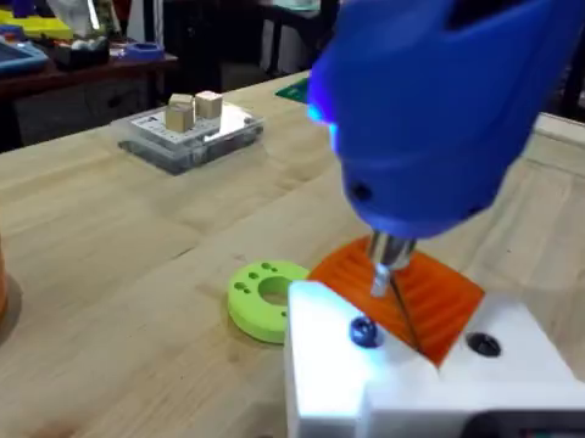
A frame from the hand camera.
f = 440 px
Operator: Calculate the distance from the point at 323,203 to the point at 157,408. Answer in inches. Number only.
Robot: 13.5
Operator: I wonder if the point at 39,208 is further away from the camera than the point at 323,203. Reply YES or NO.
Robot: NO
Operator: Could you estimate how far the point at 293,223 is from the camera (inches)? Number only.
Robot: 21.4
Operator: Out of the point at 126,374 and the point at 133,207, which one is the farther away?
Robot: point at 133,207
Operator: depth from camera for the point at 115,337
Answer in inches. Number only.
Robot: 14.4
